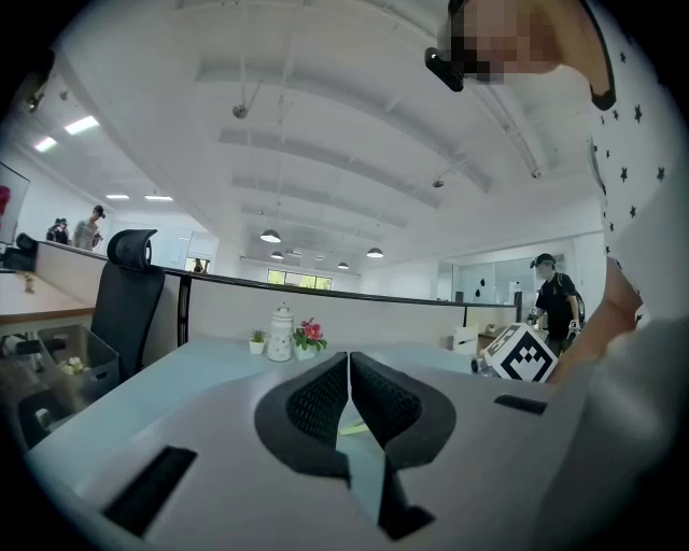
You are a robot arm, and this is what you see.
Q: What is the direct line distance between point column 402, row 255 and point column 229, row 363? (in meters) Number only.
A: 5.53
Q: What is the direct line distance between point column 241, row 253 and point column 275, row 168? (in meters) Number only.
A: 3.43
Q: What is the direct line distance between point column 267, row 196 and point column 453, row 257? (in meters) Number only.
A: 5.18
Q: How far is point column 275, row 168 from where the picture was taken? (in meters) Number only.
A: 3.17
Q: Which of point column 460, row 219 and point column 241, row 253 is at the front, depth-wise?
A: point column 460, row 219
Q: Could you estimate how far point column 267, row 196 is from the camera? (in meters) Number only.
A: 3.97
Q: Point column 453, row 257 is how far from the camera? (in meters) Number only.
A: 3.67
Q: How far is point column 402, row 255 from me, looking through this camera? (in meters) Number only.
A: 5.34
